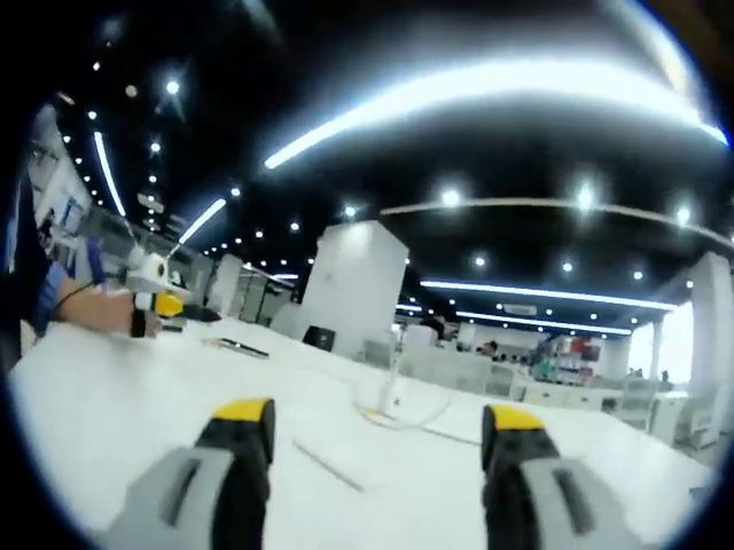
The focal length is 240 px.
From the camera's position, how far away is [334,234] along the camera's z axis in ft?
11.756

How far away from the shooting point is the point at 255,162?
2.547m

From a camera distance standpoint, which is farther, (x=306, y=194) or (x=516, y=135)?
(x=306, y=194)

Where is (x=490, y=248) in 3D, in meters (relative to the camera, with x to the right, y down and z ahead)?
(1.802, -0.707, 3.443)

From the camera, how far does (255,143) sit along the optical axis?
7.323 feet

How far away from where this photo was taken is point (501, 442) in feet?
0.212

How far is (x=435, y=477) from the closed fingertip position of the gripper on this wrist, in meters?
0.168

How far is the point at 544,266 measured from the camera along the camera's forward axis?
3371 mm

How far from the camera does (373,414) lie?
0.399 metres

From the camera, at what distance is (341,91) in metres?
1.553

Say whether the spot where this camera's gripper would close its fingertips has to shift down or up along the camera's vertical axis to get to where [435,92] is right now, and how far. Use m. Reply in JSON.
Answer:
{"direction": "up", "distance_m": 1.480}

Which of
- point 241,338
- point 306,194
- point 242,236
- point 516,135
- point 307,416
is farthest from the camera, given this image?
point 242,236

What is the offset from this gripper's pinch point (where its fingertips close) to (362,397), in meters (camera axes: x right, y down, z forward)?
(-0.039, 0.183, 0.390)

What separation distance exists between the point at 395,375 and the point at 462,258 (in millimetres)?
3884

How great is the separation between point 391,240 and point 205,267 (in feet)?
15.599

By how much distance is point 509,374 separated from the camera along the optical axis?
1.694 m

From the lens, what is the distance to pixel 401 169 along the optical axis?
244.4 centimetres

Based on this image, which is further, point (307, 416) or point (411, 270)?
point (411, 270)

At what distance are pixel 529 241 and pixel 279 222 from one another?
418.8 cm

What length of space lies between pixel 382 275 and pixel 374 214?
888mm

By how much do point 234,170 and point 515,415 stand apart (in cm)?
379.4

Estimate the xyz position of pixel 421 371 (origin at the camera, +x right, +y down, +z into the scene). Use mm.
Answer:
(233, 398, 1160)

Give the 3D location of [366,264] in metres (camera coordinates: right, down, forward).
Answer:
(-0.114, -0.376, 3.115)

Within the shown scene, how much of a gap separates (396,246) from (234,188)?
2.754 meters

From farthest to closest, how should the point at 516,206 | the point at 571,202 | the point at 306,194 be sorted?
the point at 306,194 → the point at 516,206 → the point at 571,202

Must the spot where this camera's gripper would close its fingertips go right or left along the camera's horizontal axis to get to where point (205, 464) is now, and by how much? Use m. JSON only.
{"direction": "left", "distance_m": 0.067}

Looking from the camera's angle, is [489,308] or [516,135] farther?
[489,308]
